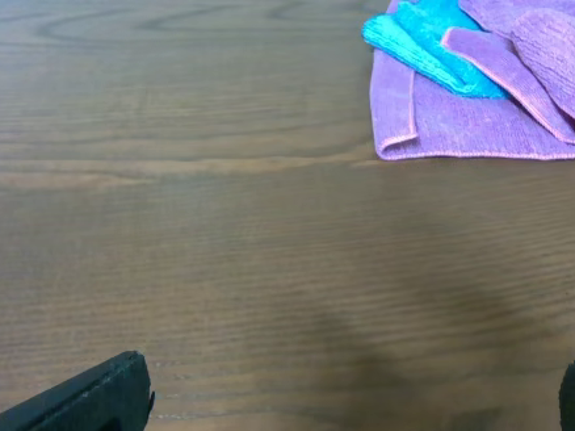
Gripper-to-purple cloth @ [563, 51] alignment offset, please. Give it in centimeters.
16 centimeters right and 6 centimeters up
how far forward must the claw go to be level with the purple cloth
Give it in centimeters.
28 centimeters
